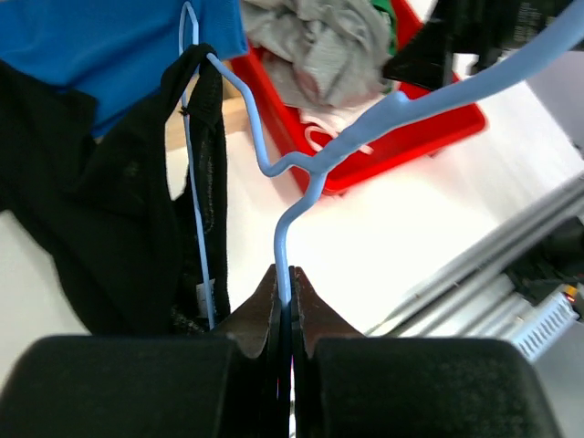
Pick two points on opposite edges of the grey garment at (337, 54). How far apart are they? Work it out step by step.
Actual span ≈ 15.4 cm
Edge pixels: (266, 54), (387, 54)
Span in pixels = 387 − 266 = 121 px
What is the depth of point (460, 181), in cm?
54.8
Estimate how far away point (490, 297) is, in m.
0.492
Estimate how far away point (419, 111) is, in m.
0.081
